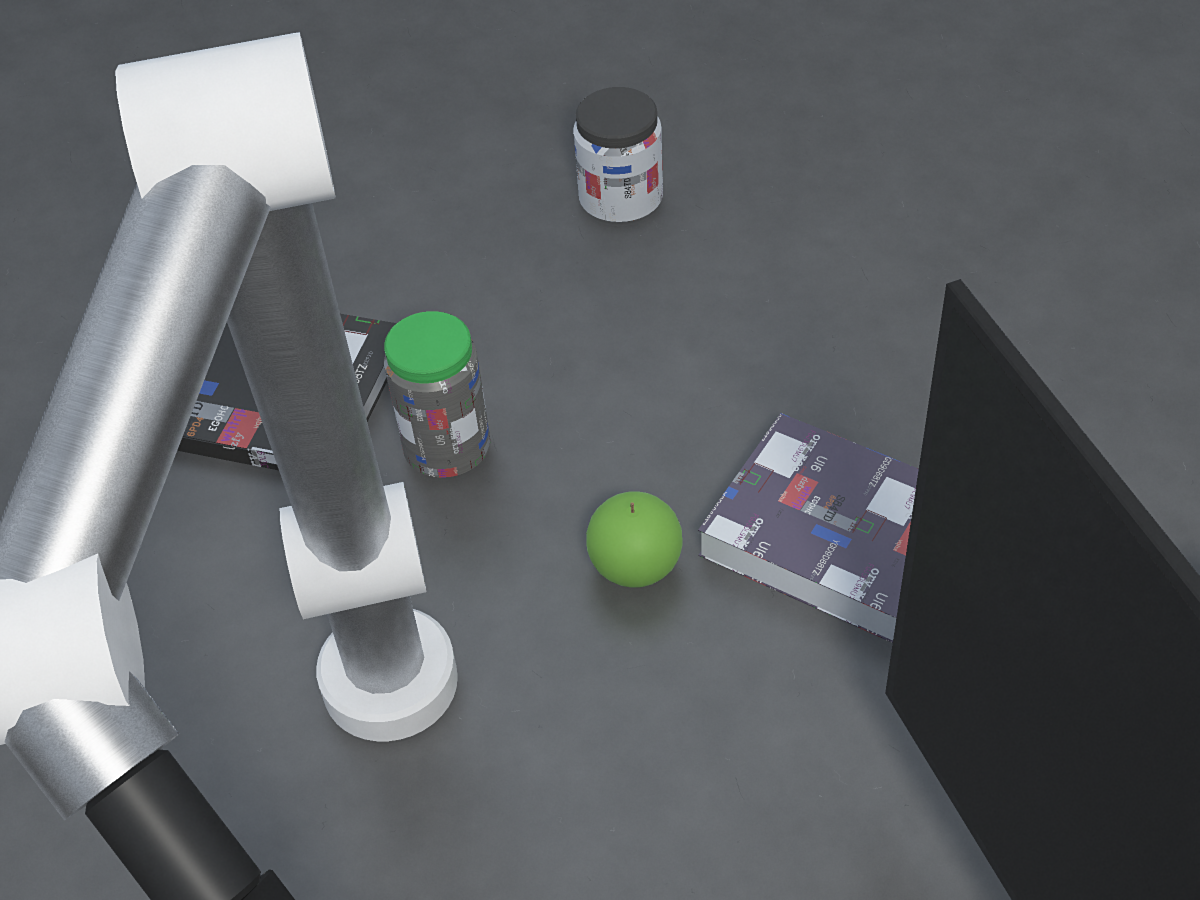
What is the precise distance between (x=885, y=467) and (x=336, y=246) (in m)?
0.577

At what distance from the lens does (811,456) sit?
132.3 cm

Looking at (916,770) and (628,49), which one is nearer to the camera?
(916,770)

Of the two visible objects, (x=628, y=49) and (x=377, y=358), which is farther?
(x=628, y=49)

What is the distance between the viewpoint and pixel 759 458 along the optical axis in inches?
52.15

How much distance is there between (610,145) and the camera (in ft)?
4.895

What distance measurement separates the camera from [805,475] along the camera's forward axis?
1311 mm

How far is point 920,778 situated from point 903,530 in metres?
0.198

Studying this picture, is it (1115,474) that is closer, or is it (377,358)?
(1115,474)

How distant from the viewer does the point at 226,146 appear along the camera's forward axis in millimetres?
733

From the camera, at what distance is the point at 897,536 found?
1267 mm

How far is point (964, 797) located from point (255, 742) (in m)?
0.519

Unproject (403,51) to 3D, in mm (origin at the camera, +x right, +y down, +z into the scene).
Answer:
(-209, -424, 1758)

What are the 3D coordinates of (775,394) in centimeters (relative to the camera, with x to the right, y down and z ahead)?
(15.0, -4.8, 141.3)

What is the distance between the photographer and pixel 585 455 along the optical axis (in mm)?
1380

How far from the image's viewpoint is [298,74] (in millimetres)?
737

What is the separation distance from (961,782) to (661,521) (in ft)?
1.084

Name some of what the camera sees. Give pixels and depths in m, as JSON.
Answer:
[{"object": "book", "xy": [818, 524], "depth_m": 1.279}]
